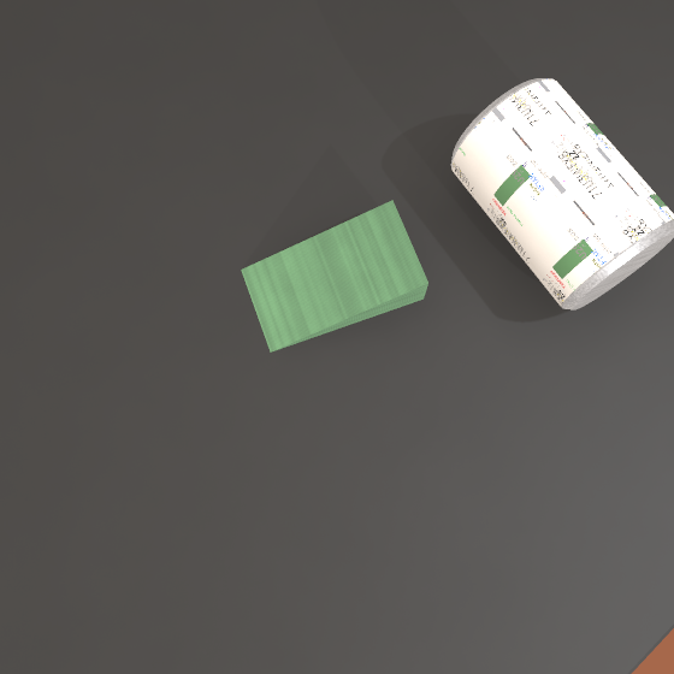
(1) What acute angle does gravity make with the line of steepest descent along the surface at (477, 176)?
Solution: 14 deg
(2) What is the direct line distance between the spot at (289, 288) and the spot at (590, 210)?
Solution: 0.168 meters
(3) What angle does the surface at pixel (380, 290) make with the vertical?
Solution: 75 deg
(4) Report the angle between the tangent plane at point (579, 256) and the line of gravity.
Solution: 41 deg
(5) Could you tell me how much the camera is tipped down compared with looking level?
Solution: 72 deg
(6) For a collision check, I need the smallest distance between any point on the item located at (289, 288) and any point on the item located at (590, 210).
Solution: 0.039 meters
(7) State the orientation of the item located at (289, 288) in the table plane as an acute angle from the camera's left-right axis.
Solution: 20 deg
